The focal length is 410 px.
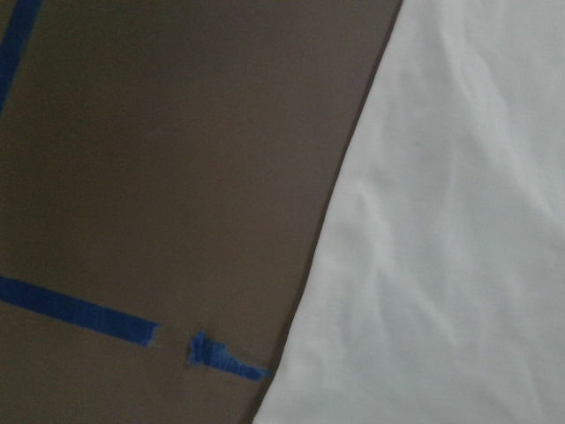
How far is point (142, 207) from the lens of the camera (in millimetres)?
166

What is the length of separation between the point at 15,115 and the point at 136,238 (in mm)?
71

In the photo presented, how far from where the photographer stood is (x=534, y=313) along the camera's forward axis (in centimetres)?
16.6

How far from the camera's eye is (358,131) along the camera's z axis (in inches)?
6.61

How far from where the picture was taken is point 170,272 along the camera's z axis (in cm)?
16.5

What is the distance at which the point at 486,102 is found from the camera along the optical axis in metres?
0.168

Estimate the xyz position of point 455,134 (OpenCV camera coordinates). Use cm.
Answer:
(7.0, -3.2, 16.7)

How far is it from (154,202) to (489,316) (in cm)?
14.3

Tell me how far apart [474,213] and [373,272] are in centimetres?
4.8

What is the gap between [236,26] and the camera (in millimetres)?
169

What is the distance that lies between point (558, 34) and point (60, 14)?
20.6 centimetres

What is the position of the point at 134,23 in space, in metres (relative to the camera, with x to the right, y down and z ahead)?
(-0.061, -0.079, 0.169)

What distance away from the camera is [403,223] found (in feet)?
0.545

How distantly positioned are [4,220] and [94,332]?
0.058 m

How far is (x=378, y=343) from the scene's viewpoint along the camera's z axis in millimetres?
164

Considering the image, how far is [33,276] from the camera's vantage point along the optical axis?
16.5cm

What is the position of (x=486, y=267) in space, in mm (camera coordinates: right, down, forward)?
(82, 21, 166)

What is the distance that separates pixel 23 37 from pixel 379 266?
173 mm
